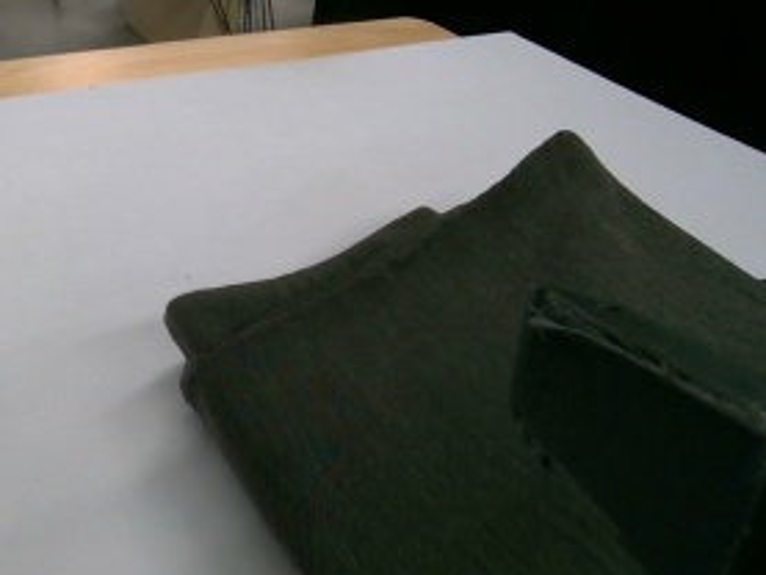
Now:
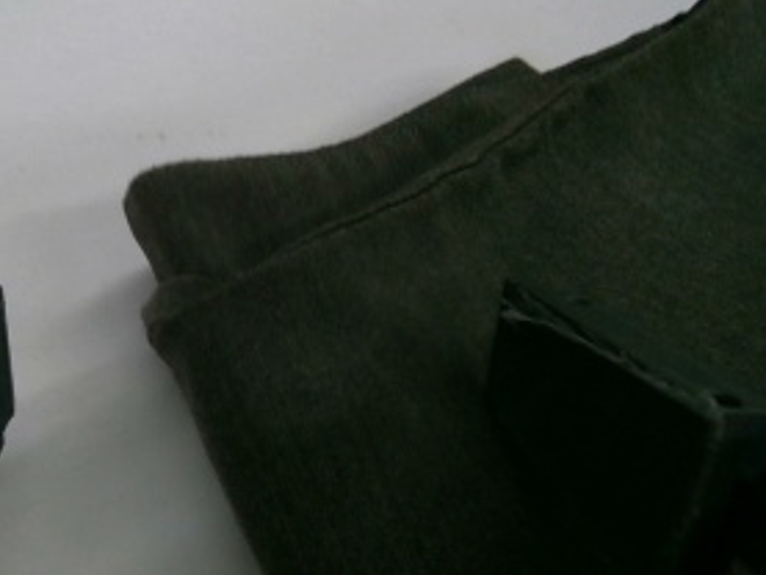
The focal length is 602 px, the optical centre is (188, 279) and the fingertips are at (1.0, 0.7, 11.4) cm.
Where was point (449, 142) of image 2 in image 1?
[361, 261]
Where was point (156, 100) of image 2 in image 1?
[182, 253]
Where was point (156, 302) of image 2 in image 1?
[185, 371]
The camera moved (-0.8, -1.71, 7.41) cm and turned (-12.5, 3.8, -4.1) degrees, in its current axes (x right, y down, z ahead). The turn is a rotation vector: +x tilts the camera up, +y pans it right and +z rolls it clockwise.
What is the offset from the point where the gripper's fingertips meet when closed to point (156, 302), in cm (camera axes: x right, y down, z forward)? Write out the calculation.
Match in image 1: (185, 371)
Lens distortion: small
Corrected for the turn = (185, 371) rotated by (12.5, -3.8, 4.1) degrees = (143, 237)
Disparity in y = 237 - 302 = -65 px
Pixels from centre = 237 - 279 = -42 px
Depth = (focal length · move down - pixels from centre · move ahead) / disparity = (602 · (-1.71) - (-42) · 7.41) / (-65) = (-1029.42 - (-311.22)) / (-65) = -718.2 / (-65) = 11.0 cm
Right of the camera = (x - centre x) · depth / focal length = (156 - 188) · 11.0 / 602 = -0.6 cm
Down from the camera = (y - centre y) · depth / focal length = (302 - 279) · 11.0 / 602 = 0.4 cm
From the fingertips = (right, down, depth) - fingertips = (-0.6, 0.4, 11.0) - (1.0, 0.7, 11.4) = (-1.6, -0.3, -0.4) cm
Between the fingers? yes
